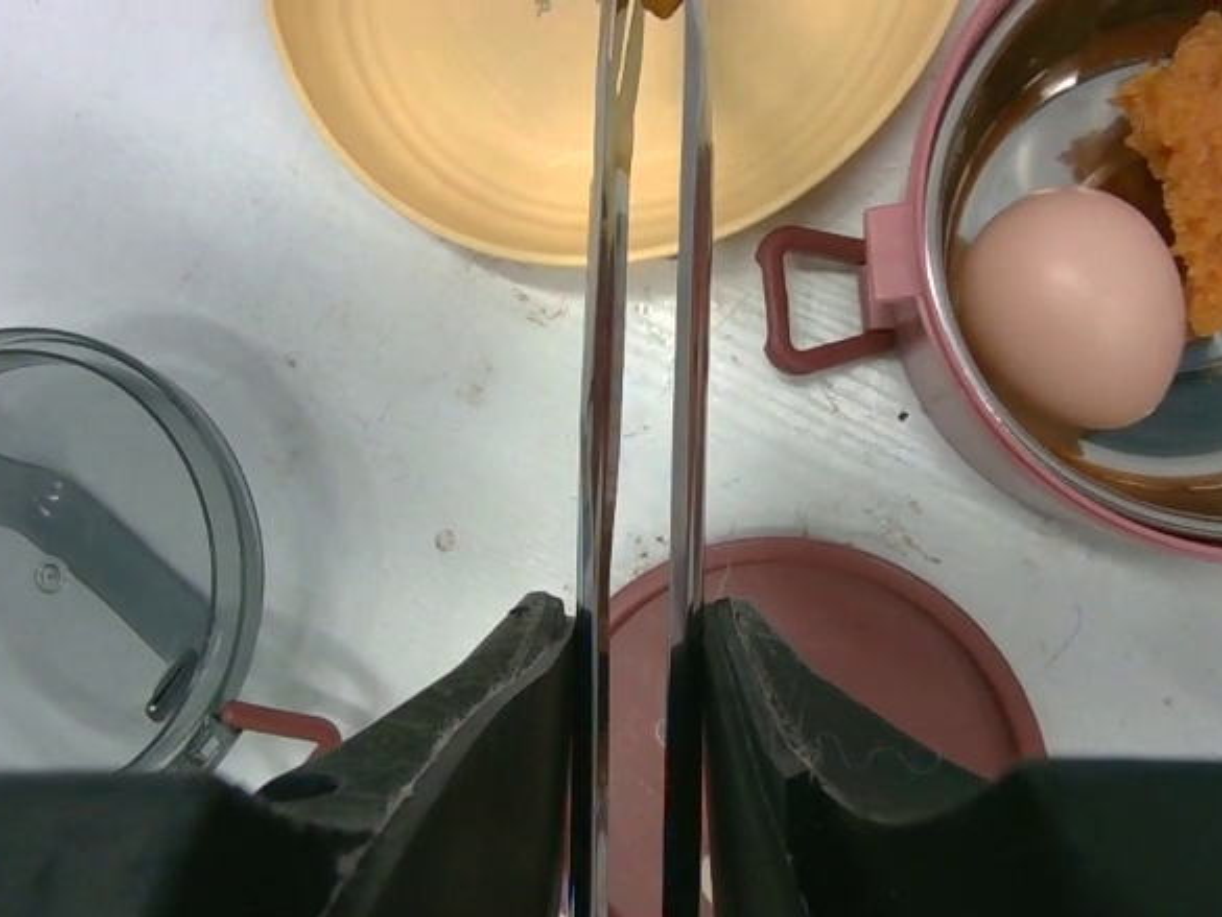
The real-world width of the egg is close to 0.053 metres.
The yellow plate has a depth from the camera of 0.271 metres.
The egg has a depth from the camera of 0.204 metres.
